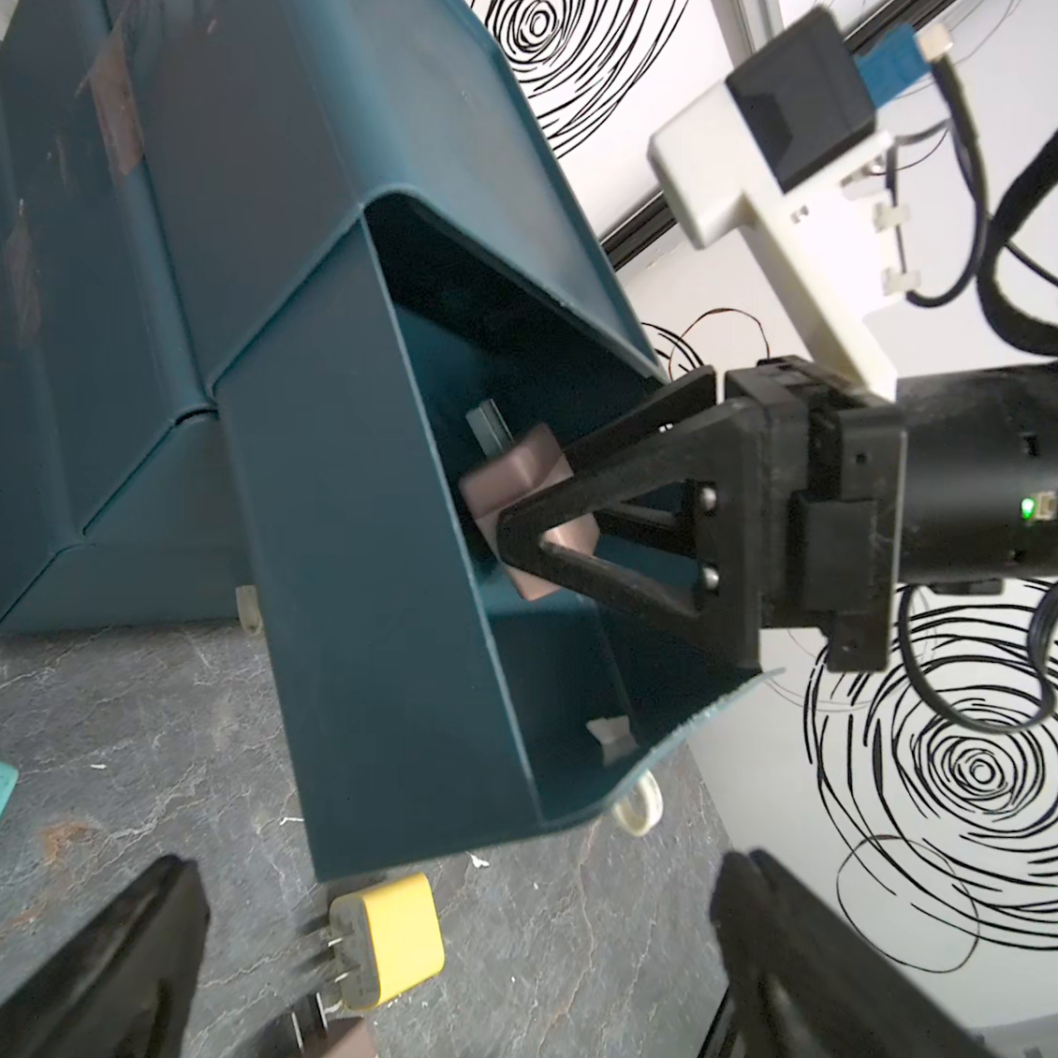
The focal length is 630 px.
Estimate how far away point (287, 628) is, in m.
0.14
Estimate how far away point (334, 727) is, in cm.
12.6
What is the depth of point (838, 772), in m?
0.67
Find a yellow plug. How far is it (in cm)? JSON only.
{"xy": [381, 920], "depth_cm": 28.0}
